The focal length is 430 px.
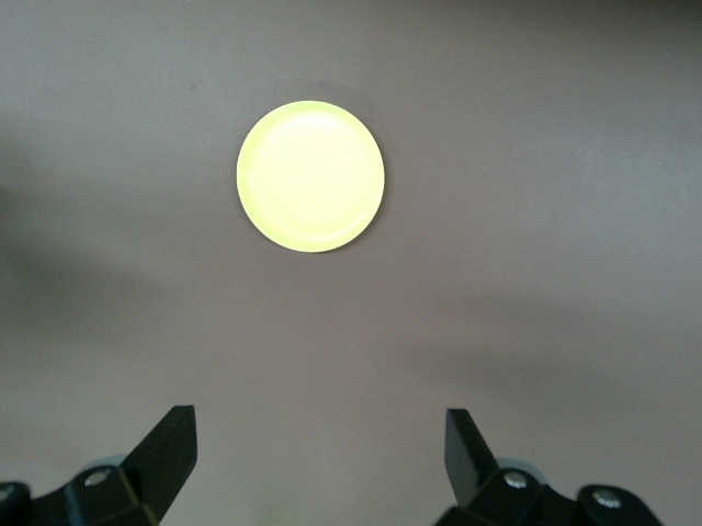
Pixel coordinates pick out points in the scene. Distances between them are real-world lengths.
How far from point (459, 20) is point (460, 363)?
43.3cm

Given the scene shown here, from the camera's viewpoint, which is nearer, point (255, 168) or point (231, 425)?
point (255, 168)

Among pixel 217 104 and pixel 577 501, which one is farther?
pixel 217 104

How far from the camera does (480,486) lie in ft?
0.37

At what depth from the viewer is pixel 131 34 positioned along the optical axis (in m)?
0.52

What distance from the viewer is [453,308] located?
56.5 centimetres

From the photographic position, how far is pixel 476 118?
20.43 inches

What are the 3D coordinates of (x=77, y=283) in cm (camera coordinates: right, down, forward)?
(-38.7, 2.6, 58.9)

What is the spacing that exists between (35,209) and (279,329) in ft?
1.21

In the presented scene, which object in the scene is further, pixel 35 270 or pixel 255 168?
pixel 35 270

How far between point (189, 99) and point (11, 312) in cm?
40.3

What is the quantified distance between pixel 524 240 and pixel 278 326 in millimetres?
346

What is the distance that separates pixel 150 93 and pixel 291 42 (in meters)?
0.19

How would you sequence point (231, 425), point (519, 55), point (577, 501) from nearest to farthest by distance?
point (577, 501) < point (519, 55) < point (231, 425)

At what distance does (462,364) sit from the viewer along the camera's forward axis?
0.58 meters

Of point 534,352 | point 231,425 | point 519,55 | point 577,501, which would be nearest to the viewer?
point 577,501

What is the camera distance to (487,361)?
57.5 cm

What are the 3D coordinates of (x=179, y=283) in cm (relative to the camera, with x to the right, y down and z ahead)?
(-23.9, 2.5, 58.1)

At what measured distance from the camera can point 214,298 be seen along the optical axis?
0.58 metres

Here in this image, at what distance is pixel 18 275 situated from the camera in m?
0.59

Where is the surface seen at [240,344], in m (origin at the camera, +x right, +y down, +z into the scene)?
(-0.158, 0.112, 0.592)

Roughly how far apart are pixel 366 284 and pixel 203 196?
24.4cm

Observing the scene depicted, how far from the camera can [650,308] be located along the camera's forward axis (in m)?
0.55
